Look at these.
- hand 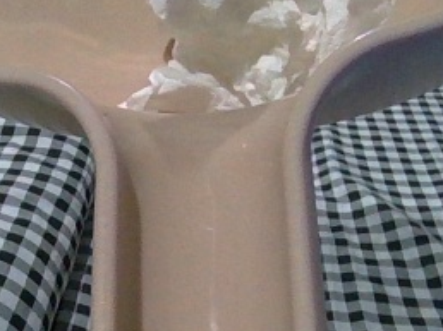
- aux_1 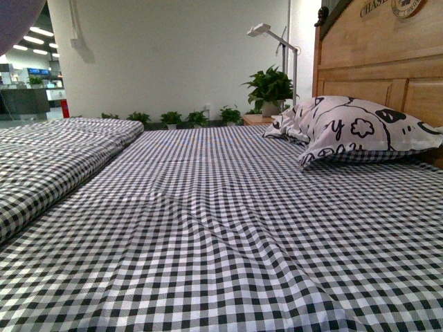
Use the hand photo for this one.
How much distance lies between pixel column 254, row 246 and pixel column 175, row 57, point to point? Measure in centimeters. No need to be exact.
About 7 cm.
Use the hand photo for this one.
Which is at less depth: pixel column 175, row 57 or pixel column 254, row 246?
Pixel column 254, row 246.
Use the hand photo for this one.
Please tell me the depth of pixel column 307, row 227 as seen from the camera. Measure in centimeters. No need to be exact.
About 9 cm.
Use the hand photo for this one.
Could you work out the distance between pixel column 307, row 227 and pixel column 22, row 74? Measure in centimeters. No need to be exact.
About 4 cm.
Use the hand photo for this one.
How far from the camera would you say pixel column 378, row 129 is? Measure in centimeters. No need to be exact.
About 74 cm.
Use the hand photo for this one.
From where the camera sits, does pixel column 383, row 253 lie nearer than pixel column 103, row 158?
Nope.
